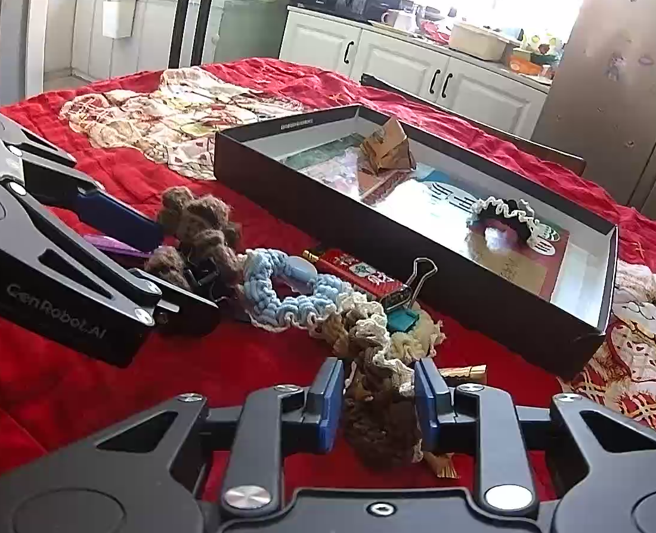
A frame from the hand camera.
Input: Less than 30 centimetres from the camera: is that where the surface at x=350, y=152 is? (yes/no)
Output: No.
